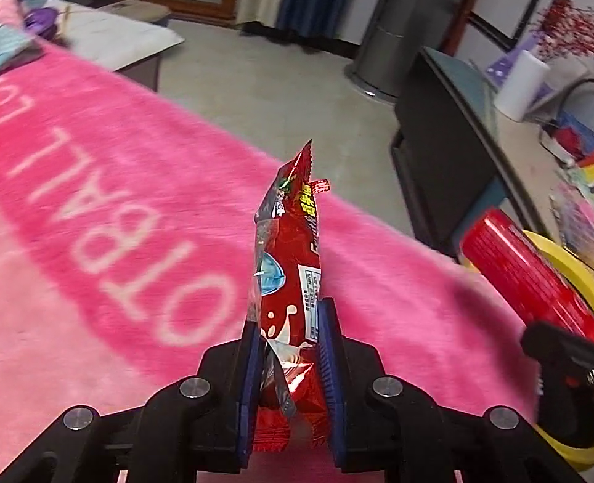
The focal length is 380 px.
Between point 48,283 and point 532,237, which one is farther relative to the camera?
point 532,237

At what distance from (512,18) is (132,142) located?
1627 millimetres

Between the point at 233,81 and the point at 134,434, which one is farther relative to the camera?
the point at 233,81

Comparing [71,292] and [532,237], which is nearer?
[71,292]

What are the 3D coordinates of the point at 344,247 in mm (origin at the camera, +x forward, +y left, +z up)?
(215, -27, -4)

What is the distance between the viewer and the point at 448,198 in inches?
35.83

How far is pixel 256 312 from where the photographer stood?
110 millimetres

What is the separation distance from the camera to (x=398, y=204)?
121.6cm

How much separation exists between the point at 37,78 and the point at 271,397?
12.36 inches

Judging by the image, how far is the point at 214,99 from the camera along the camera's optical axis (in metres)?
1.317

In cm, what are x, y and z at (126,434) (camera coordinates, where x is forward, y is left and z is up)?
(6.8, 3.6, -4.2)

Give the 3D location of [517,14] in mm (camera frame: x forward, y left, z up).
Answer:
(1150, -911, 912)

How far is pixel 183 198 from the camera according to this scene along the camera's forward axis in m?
0.206

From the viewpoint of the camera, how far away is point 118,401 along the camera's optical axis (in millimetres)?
127

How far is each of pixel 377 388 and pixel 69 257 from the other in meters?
0.152

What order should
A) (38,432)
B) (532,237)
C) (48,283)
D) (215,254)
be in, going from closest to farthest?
(38,432) → (48,283) → (215,254) → (532,237)

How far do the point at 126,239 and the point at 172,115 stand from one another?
0.387 ft

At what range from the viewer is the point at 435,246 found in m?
0.974

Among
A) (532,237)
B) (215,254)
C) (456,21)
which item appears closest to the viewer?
(215,254)

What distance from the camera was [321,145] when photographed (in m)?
1.312

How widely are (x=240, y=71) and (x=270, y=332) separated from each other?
5.347 feet

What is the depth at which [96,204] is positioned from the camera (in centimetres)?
18.4

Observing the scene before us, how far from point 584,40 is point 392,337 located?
103.5 centimetres
